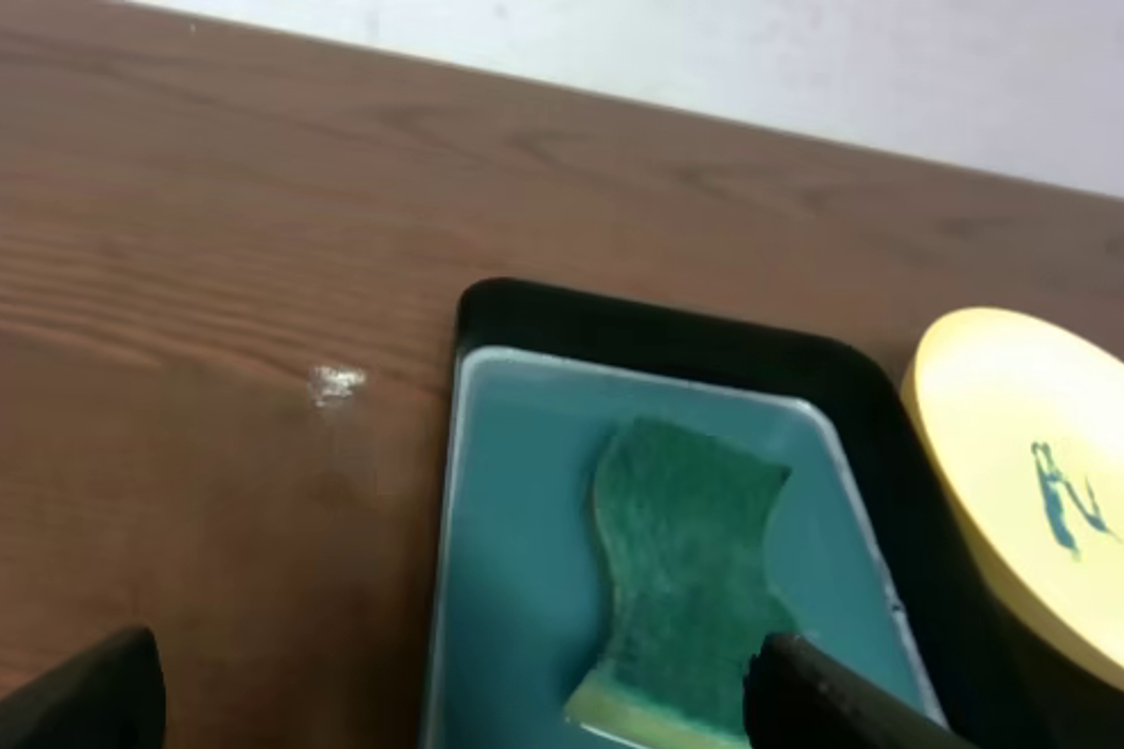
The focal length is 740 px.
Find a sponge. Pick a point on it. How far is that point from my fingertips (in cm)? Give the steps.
Where the fingertips would meet: at (451, 670), depth ≈ 9.5 cm
Sponge: at (691, 566), depth ≈ 24.2 cm
Forward = object depth - fingertip depth = 24.2 - 9.5 = 14.7 cm
Right of the fingertips ≈ 7.7 cm
Down from the fingertips ≈ 1.8 cm
Total distance = √(forward² + right² + down²) = √(14.7² + 7.7² + 1.8²) = 16.7 cm
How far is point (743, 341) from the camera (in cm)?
32.0
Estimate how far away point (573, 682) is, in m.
0.235
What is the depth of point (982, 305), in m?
0.439
